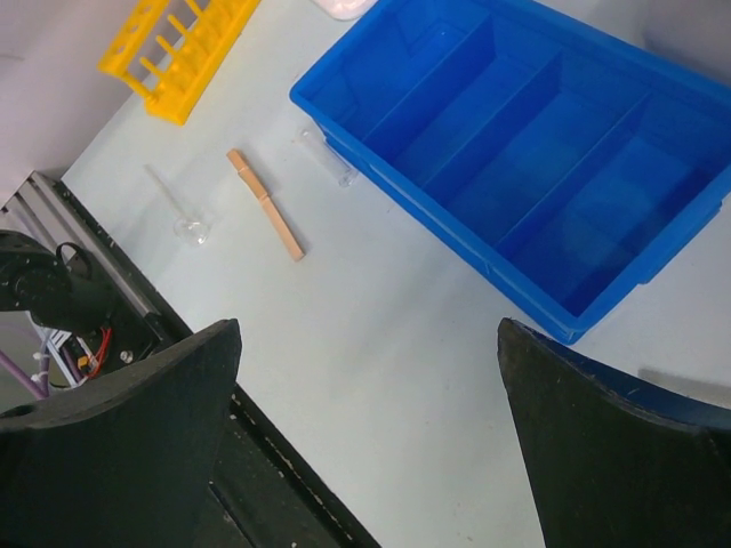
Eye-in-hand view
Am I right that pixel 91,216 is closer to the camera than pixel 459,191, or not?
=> no
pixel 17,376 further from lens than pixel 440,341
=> yes
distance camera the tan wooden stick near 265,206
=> 50.3 centimetres
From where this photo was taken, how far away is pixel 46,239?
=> 62.4 centimetres
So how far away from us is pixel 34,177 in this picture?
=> 67.8 centimetres
